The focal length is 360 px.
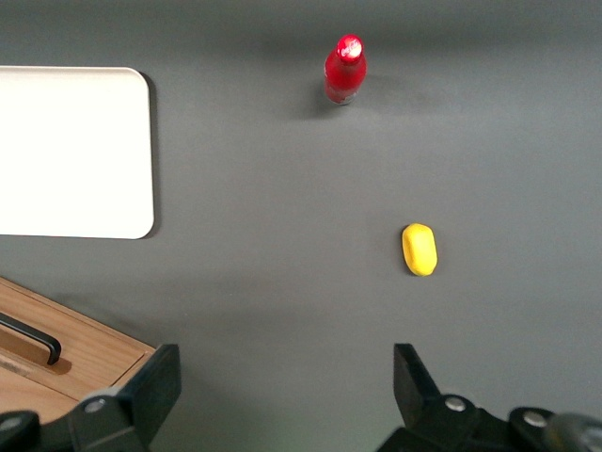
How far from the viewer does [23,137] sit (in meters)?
0.569

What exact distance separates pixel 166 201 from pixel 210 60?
0.228 m

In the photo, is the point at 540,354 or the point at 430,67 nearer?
the point at 430,67

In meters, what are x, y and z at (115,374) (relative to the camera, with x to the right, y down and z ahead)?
(-0.269, 0.209, 0.509)

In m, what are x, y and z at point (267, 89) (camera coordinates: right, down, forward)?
(-0.057, -0.208, 0.551)

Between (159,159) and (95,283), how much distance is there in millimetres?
235

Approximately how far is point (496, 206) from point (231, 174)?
41.6 cm

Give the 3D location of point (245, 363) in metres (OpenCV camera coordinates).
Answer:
(-0.100, 0.231, 0.609)

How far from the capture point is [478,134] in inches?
21.66

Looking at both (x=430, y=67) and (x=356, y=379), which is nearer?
(x=430, y=67)

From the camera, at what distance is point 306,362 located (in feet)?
1.986

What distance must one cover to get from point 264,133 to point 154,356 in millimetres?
470

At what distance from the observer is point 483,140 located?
21.70 inches

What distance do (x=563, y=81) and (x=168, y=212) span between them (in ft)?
2.088

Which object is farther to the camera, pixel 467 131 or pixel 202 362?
pixel 202 362

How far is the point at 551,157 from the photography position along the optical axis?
0.550m

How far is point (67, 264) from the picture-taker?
23.46 inches

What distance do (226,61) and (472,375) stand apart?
25.18 inches

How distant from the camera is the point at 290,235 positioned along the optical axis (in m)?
0.578

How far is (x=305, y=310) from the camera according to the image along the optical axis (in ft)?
1.946

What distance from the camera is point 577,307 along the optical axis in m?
0.578
